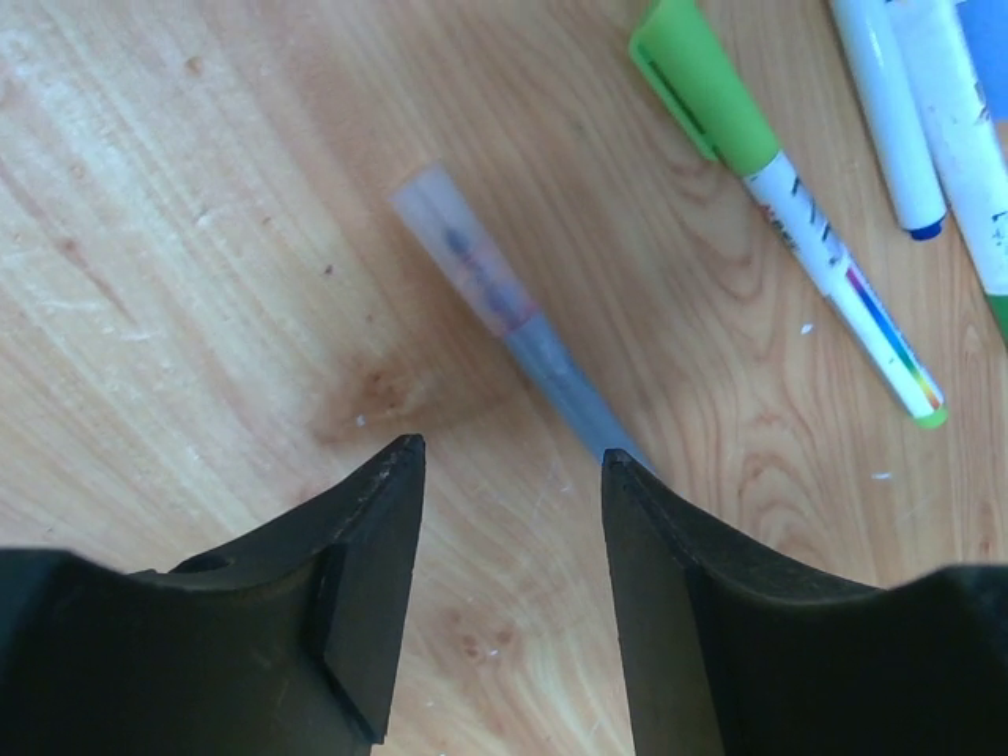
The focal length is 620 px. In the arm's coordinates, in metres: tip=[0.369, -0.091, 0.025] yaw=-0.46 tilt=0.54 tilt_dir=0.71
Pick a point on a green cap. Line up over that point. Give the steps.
Green cap: at (678, 51)
Spot straight below the gripper: (500, 436)
Offset right in the image: about 0.032 m
Offset up in the image: about 0.089 m
Image right, in the arm's axes = (cos(yaw), sin(yaw)) = (cos(-0.46), sin(-0.46)) = (0.896, -0.444)
Image up, in the arm's axes = (-sin(yaw), cos(yaw)) = (0.444, 0.896)
Move = offset right * image right + offset up * image up = 0.032 * (0.896, -0.444) + 0.089 * (0.444, 0.896) = (0.068, 0.066) m
Goal = tip + move = (0.369, -0.091) + (0.068, 0.066) = (0.437, -0.025) m
Distance to move = sqrt(0.068^2 + 0.066^2) = 0.095 m
Already lined up (within 0.02 m)? 0.095 >= 0.02, so no
